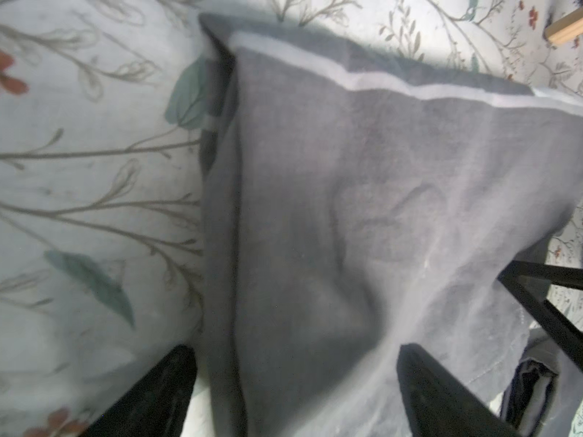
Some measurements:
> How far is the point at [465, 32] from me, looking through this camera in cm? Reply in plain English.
Close to 15.7 cm.
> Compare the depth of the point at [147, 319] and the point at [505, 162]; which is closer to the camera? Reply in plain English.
Closer: the point at [147, 319]
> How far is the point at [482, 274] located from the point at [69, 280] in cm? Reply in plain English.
approx 20.8 cm
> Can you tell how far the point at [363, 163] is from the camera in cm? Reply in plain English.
10.5 cm, roughly.
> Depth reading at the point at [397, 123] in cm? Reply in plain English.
Estimated at 11.7 cm.
